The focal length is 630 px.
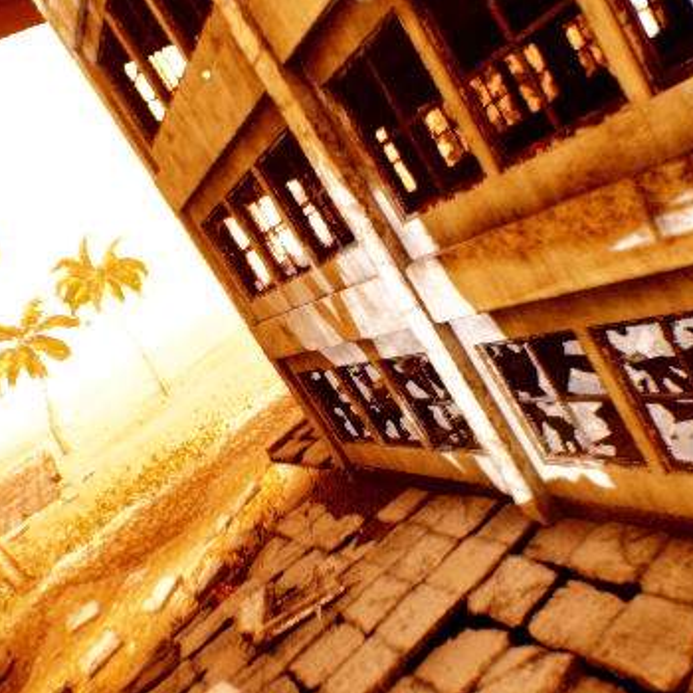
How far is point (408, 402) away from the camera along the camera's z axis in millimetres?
8693

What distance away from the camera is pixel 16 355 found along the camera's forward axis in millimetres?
42346

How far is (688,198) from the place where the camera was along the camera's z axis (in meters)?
3.93

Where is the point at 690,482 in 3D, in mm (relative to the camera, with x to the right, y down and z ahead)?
(2921, 1157, 5466)

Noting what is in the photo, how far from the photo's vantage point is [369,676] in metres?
6.44

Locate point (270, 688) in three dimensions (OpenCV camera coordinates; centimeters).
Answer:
(-89, 398, 736)

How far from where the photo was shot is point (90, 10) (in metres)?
9.15

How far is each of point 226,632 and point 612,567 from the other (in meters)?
5.98

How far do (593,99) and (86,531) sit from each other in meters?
19.5

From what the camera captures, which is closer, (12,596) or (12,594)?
(12,596)

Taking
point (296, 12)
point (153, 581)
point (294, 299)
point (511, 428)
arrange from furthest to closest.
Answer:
point (153, 581), point (294, 299), point (511, 428), point (296, 12)

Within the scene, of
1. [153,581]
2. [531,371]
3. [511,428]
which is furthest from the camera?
[153,581]

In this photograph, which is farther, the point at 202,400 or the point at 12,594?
the point at 202,400

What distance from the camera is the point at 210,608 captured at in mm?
10614

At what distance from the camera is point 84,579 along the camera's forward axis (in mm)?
17384

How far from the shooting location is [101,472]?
2846 centimetres

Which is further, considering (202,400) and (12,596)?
(202,400)

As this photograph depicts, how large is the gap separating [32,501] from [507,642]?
29.3 meters

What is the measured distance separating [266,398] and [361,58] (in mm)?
18893

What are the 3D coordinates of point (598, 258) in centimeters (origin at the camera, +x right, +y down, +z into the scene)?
(184, -64, 468)

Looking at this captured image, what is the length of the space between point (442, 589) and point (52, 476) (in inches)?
1210

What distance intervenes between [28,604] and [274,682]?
40.8ft

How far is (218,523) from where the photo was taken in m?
15.7
